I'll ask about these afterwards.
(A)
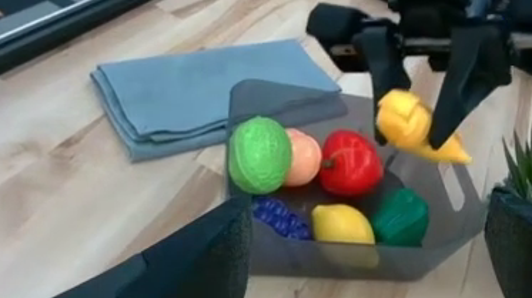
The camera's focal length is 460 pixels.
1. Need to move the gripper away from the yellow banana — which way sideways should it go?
left
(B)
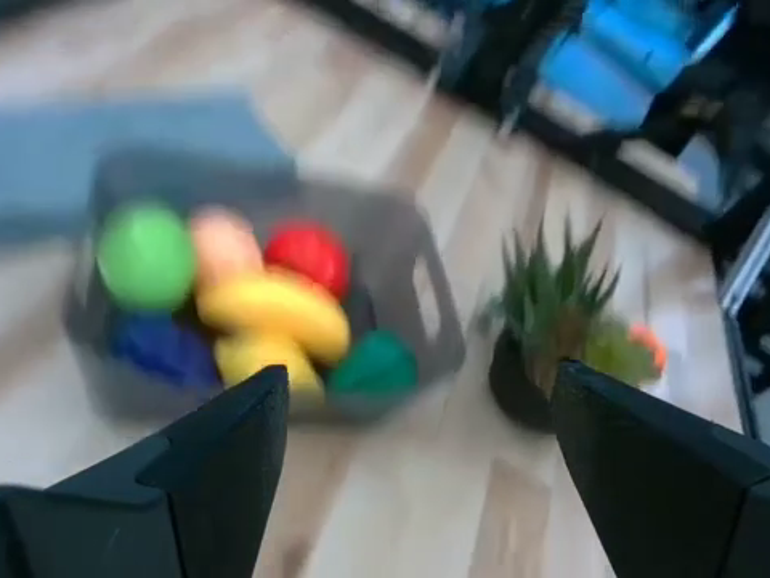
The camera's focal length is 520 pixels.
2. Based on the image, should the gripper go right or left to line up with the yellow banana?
left
